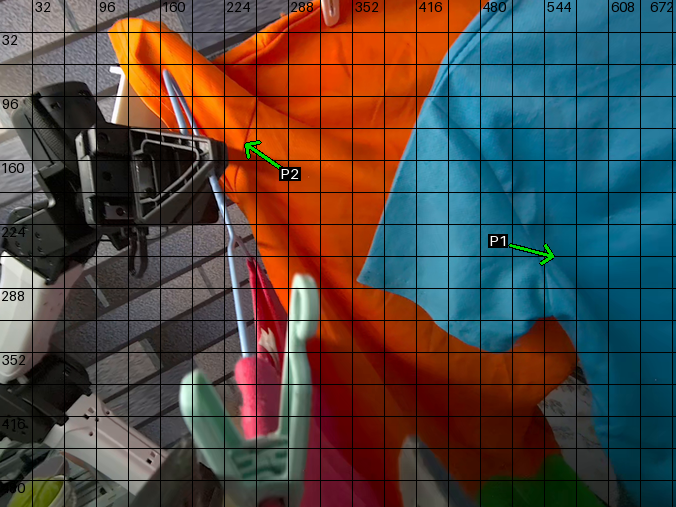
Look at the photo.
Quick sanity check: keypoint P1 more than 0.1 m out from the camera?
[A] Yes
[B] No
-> A
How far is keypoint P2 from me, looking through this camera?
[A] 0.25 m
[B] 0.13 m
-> A
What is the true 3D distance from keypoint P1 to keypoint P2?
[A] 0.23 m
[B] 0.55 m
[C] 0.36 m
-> A
